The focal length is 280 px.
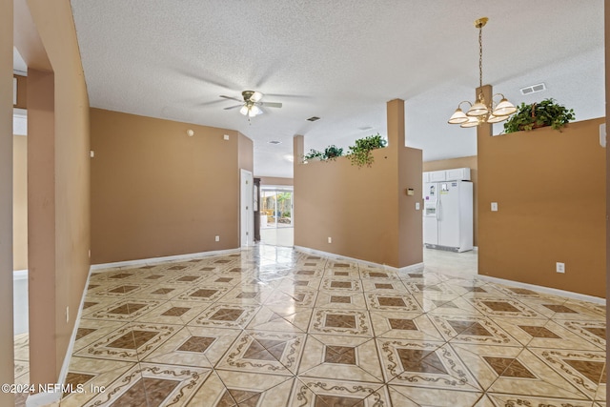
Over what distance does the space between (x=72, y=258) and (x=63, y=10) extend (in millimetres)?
2021

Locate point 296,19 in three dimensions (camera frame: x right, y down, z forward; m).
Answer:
(-0.08, -1.74, 2.63)

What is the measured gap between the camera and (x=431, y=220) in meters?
7.33

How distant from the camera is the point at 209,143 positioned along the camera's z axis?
606cm

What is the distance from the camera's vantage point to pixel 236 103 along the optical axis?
15.9 ft

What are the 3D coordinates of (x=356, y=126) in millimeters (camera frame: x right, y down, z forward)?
(1152, -1712, 6160)

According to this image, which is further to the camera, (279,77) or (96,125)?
(96,125)

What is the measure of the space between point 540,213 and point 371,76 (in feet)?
9.50

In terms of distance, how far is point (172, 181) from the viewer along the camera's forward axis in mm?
5605

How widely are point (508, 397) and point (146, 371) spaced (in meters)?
2.35

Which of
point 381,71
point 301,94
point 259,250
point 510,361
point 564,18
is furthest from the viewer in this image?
point 259,250

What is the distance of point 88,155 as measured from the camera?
4.33 metres

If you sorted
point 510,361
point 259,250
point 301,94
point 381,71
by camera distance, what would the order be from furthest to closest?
point 259,250 > point 301,94 > point 381,71 > point 510,361

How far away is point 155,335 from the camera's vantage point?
8.06ft

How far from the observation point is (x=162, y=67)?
351 centimetres

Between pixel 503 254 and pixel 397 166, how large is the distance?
199 cm

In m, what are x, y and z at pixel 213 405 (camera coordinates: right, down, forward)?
(-0.54, 1.18, 1.63)

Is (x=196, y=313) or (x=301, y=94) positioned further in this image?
(x=301, y=94)

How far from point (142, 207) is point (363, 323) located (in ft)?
15.1

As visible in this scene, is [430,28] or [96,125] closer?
[430,28]

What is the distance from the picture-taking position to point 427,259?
5801 mm

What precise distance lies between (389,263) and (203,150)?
174 inches

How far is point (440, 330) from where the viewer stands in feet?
8.41
